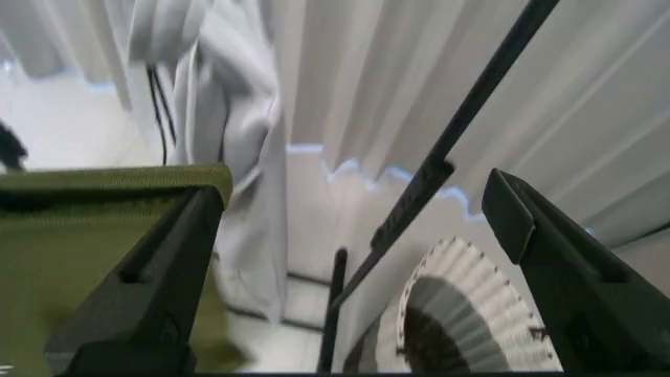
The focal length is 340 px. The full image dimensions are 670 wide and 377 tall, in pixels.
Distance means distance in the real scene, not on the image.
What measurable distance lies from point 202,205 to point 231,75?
12.6 centimetres

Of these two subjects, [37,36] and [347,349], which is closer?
[347,349]

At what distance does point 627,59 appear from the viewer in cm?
86.7

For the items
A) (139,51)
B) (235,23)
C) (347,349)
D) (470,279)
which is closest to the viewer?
(235,23)

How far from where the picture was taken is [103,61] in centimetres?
118.2

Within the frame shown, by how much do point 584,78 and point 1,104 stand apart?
1959 mm

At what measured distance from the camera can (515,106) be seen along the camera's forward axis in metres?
1.06

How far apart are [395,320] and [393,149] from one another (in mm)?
817

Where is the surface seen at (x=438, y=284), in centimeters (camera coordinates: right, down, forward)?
(27.6, 25.7, 89.1)

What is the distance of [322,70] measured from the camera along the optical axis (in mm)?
1099

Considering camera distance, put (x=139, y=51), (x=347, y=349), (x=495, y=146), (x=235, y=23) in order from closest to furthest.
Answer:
(x=235, y=23) < (x=139, y=51) < (x=347, y=349) < (x=495, y=146)

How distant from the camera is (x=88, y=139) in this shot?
1.23 meters

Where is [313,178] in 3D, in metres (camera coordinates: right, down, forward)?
(-0.082, -0.035, 1.368)

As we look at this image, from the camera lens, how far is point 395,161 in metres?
1.39

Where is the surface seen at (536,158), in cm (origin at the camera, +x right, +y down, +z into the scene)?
(72.9, -10.2, 120.6)

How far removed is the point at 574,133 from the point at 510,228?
120.1 centimetres

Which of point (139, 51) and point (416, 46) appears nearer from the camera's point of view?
point (139, 51)

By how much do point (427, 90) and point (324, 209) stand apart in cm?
56.0

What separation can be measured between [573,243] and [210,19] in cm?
22.1

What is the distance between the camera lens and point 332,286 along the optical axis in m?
1.09

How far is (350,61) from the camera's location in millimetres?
1041

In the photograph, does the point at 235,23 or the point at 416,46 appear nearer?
the point at 235,23

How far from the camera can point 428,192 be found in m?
0.51
